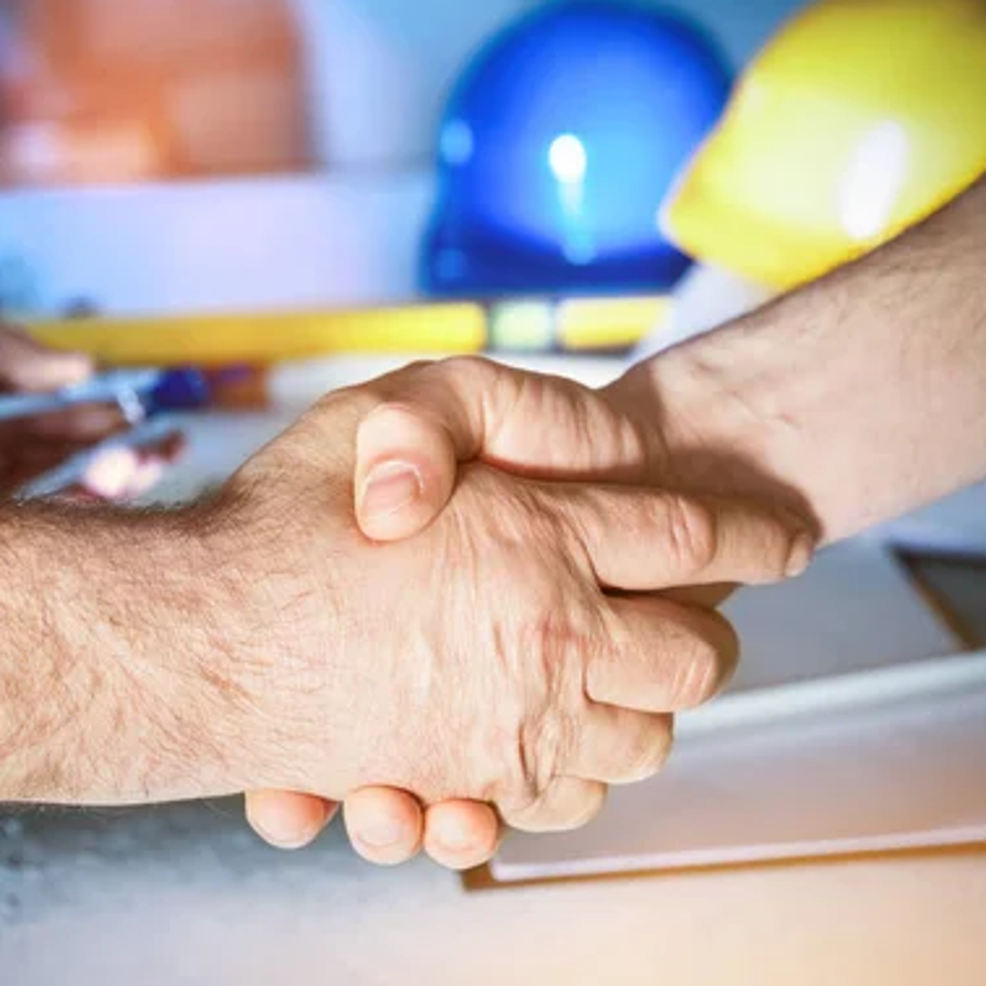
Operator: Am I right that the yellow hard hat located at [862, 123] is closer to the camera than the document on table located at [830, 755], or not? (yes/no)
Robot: no
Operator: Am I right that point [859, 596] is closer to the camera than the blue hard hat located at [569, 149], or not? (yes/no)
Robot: yes
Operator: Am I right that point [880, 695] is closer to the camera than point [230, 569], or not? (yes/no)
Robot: no
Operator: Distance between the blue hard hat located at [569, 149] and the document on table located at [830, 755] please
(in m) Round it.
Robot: approx. 0.64 metres
